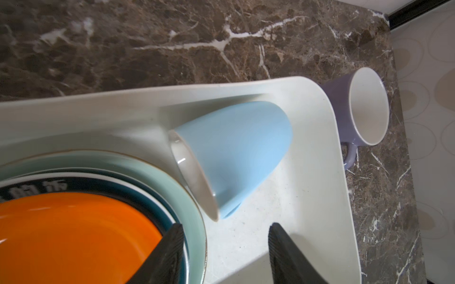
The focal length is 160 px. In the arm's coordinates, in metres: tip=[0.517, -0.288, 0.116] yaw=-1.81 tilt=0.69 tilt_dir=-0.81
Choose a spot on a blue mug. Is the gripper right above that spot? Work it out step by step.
Blue mug: pixel (229, 147)
Going straight down, the gripper lands at: (193, 203)
Error right in the image ≈ 0.012 m
Error up in the image ≈ 0.050 m
Image right, in the arm's axes = (cos(yaw), sin(yaw)) = (cos(-1.81), sin(-1.81)) = (-0.237, -0.972)
Image up, in the arm's axes = (-sin(yaw), cos(yaw)) = (0.972, -0.237)
Move = error right × image right + error up × image up = 0.012 × (-0.237, -0.972) + 0.050 × (0.972, -0.237) = (0.046, -0.024) m
Target = tip + move = (0.517, -0.288) + (0.046, -0.024) = (0.563, -0.312) m
Distance to move = √(0.046² + (-0.024)²) = 0.052 m
Lined up (within 0.02 m)? 0.052 ≥ 0.02, so no
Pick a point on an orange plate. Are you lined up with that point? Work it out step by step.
Orange plate: pixel (73, 238)
Going straight down, the gripper lands at: (193, 203)
Error right in the image ≈ -0.088 m
Error up in the image ≈ -0.010 m
Image right, in the arm's axes = (cos(yaw), sin(yaw)) = (cos(-1.81), sin(-1.81)) = (-0.237, -0.972)
Image up, in the arm's axes = (-sin(yaw), cos(yaw)) = (0.972, -0.237)
Move = error right × image right + error up × image up = -0.088 × (-0.237, -0.972) + (-0.010) × (0.972, -0.237) = (0.011, 0.088) m
Target = tip + move = (0.517, -0.288) + (0.011, 0.088) = (0.528, -0.200) m
Distance to move = √(0.011² + 0.088²) = 0.089 m
Lined up (within 0.02 m)? 0.089 ≥ 0.02, so no
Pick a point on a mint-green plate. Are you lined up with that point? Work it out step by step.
Mint-green plate: pixel (102, 160)
Going straight down, the gripper lands at: (193, 203)
Error right in the image ≈ -0.077 m
Error up in the image ≈ 0.041 m
Image right, in the arm's axes = (cos(yaw), sin(yaw)) = (cos(-1.81), sin(-1.81)) = (-0.237, -0.972)
Image up, in the arm's axes = (-sin(yaw), cos(yaw)) = (0.972, -0.237)
Move = error right × image right + error up × image up = -0.077 × (-0.237, -0.972) + 0.041 × (0.972, -0.237) = (0.058, 0.065) m
Target = tip + move = (0.517, -0.288) + (0.058, 0.065) = (0.575, -0.223) m
Distance to move = √(0.058² + 0.065²) = 0.087 m
Lined up (within 0.02 m)? 0.087 ≥ 0.02, so no
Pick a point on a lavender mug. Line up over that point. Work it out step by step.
Lavender mug: pixel (356, 93)
Going straight down, the gripper lands at: (193, 203)
Error right in the image ≈ 0.213 m
Error up in the image ≈ 0.126 m
Image right, in the arm's axes = (cos(yaw), sin(yaw)) = (cos(-1.81), sin(-1.81)) = (-0.237, -0.972)
Image up, in the arm's axes = (-sin(yaw), cos(yaw)) = (0.972, -0.237)
Move = error right × image right + error up × image up = 0.213 × (-0.237, -0.972) + 0.126 × (0.972, -0.237) = (0.072, -0.237) m
Target = tip + move = (0.517, -0.288) + (0.072, -0.237) = (0.589, -0.525) m
Distance to move = √(0.072² + (-0.237)²) = 0.248 m
Lined up already (within 0.02 m)? 0.248 ≥ 0.02, so no
